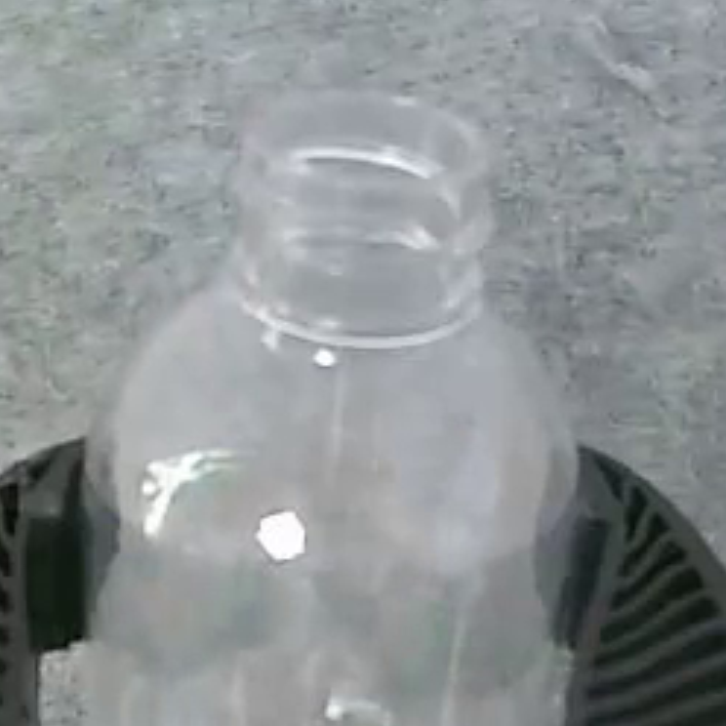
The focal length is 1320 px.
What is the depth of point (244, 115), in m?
0.29
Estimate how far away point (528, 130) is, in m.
0.28
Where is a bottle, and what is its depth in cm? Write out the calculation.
Position in the image: (270, 654)
Opposite edges: (95, 530), (543, 542)
Span in pixels = sqrt((543 - 95)^2 + (542 - 530)^2) = 448 px
True span: about 4.2 cm
Distance = focal length * true span / span in pixels = 1320 * 4.2 / 448 = 12.4 cm
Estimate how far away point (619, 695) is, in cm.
10.0
